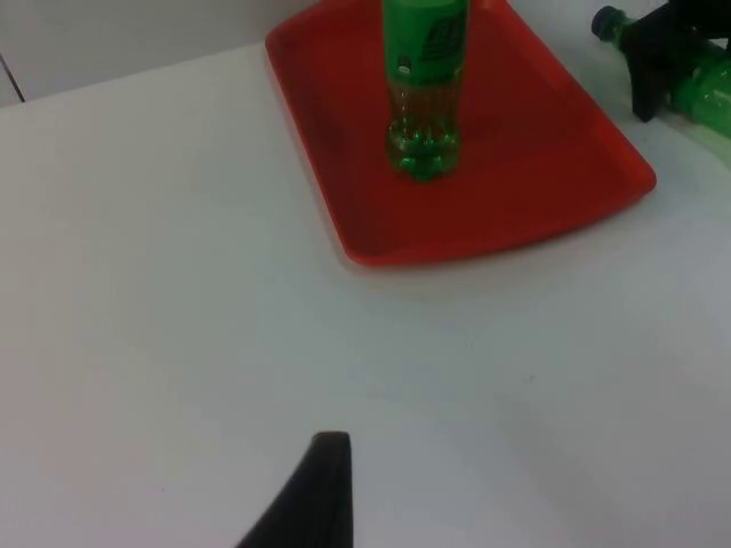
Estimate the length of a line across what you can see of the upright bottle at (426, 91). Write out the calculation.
Actual size ≈ 5.4 cm
Edges: (388, 91), (459, 91)
Size in the image = 459 - 388 = 71 px
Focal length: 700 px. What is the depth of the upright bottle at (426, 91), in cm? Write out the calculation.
Depth = focal length * actual size / size in the image = 700 * 5.4 / 71 = 53.2 cm
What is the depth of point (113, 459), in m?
0.44
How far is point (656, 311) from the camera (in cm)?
49.2
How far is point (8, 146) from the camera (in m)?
0.65
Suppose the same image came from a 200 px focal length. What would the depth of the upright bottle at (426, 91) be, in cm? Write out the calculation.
Depth = focal length * actual size / size in the image = 200 * 5.4 / 71 = 15.2 cm
